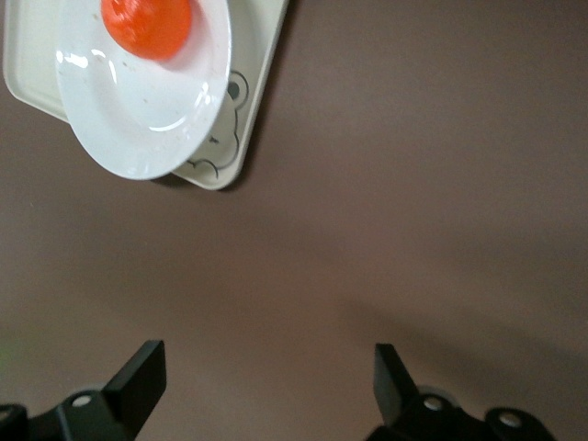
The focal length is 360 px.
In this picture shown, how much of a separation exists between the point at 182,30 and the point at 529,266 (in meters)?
0.339

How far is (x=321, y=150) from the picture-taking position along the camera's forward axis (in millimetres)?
304

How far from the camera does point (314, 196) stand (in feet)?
1.025

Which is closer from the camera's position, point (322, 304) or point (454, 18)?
point (454, 18)

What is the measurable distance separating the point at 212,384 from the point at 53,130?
1.240ft

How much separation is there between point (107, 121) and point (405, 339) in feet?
1.213

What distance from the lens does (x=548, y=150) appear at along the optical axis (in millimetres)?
236

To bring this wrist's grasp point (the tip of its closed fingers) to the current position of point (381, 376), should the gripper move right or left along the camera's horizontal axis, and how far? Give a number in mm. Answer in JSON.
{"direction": "right", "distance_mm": 43}

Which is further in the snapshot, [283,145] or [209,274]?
[209,274]

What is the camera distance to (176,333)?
40.9 cm

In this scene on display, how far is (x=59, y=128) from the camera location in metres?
0.451

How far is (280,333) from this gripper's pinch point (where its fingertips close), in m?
0.190

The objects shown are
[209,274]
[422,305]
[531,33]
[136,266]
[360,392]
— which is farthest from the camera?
[136,266]

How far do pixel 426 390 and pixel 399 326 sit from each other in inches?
2.04

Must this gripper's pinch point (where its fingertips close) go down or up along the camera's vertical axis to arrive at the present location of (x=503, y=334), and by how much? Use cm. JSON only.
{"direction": "down", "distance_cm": 2.4}

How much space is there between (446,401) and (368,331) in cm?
20.8

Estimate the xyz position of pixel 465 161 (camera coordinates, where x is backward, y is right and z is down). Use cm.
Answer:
(-25.8, 12.3, -4.4)

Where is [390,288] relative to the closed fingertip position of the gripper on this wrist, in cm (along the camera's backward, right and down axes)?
(-13.1, 8.9, -0.4)

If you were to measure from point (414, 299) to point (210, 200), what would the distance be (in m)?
0.215

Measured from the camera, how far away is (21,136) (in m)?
0.488

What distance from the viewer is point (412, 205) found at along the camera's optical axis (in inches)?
10.95

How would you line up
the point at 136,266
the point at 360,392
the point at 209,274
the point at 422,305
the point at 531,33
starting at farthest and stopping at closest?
the point at 136,266, the point at 209,274, the point at 360,392, the point at 422,305, the point at 531,33

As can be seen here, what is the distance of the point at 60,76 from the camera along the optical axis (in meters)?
0.393

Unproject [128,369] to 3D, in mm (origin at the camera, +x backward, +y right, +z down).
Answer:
(-124, -59, 52)

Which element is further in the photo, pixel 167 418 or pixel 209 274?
pixel 167 418

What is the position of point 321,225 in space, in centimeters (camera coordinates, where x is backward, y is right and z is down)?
(-31.4, 2.2, 0.3)

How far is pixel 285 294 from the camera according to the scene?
1.113ft
